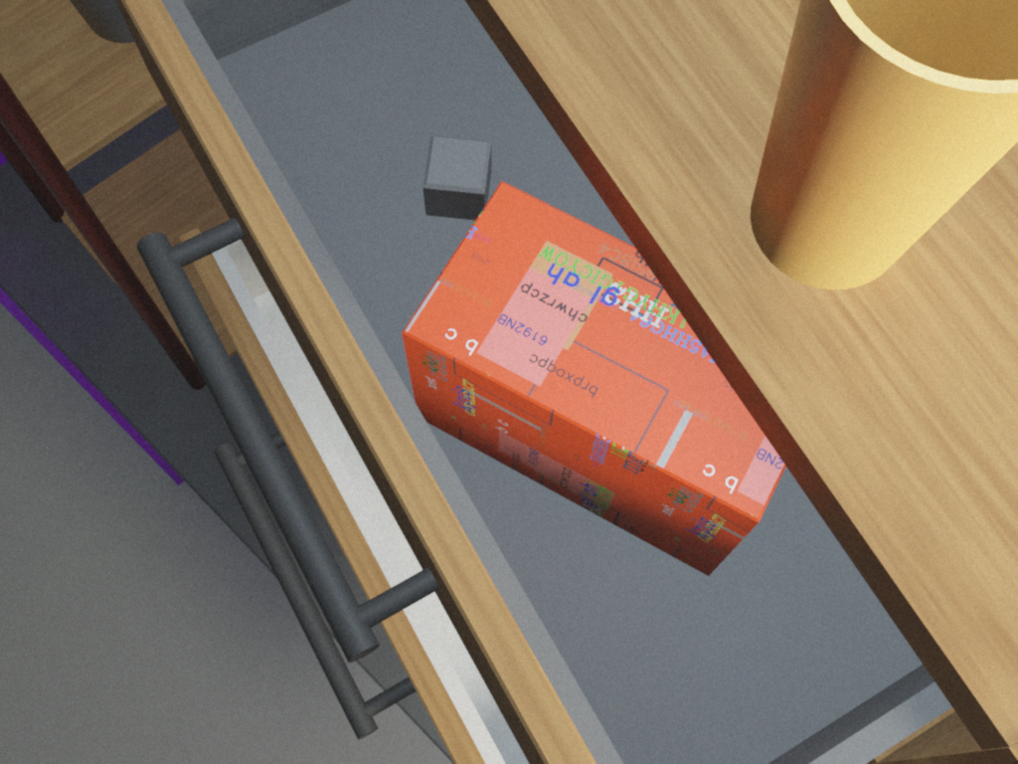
Q1. Do you think the block at pixel 457,177 or the surface at 339,513 is closer to the camera?
A1. The block at pixel 457,177, it seems.

Q2. Do you think the box at pixel 588,381 or the surface at 172,325 is closer to the camera?
A2. The box at pixel 588,381, it seems.

Q3. Do you think the surface at 726,594 or the surface at 129,140 is closer to the camera?
A3. The surface at 726,594, it seems.

Q4. Do you think the surface at 636,145 or the surface at 161,183 is closer to the camera?
A4. The surface at 636,145, it seems.

